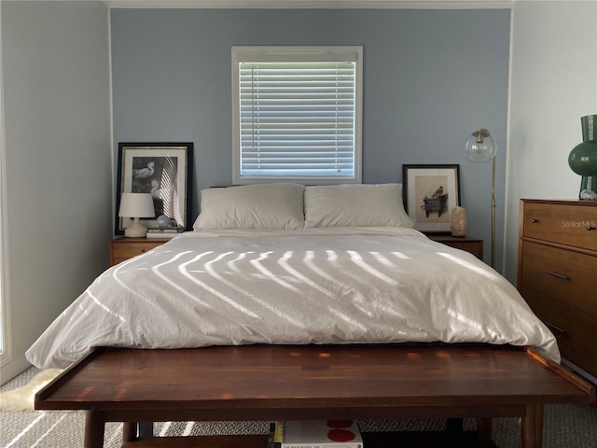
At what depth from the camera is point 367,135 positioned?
3.90 metres

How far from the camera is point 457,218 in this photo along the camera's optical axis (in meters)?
3.55

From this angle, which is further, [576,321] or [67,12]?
[67,12]

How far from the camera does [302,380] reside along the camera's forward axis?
142cm

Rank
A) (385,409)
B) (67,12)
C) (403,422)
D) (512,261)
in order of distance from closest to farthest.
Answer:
1. (385,409)
2. (403,422)
3. (67,12)
4. (512,261)

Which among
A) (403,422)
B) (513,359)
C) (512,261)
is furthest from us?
(512,261)

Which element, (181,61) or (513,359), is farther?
(181,61)

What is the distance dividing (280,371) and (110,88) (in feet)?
10.8

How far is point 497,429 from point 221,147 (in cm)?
296

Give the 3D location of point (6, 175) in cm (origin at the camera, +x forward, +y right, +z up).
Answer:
(253, -167, 28)

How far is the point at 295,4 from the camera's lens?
3.76 m

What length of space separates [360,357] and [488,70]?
323 centimetres

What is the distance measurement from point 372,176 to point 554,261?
1.87m

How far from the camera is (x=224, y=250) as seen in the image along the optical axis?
2.15 meters

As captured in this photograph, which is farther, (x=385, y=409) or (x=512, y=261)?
(x=512, y=261)

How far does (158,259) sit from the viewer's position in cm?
192

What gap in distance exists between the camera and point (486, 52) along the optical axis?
3.85 metres

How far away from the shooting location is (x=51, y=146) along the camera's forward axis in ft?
9.81

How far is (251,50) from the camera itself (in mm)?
3824

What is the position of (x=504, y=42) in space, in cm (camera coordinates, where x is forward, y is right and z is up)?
(384, 178, 157)

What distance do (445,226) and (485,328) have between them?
2.32 m

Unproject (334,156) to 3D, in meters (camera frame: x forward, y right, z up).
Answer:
(3.95, 0.32, 0.60)

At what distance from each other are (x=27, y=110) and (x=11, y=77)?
0.21 metres
